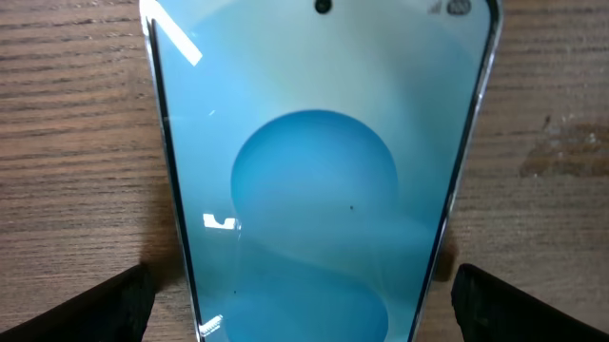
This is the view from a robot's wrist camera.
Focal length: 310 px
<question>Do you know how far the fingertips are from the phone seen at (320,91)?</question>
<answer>Around 5.8 cm to the phone seen at (320,91).</answer>
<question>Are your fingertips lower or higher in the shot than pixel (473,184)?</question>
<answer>In the shot, the fingertips appear lower than pixel (473,184).</answer>
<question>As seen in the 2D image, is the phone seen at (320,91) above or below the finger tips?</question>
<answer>In the 2D image, the phone seen at (320,91) is above the finger tips.</answer>
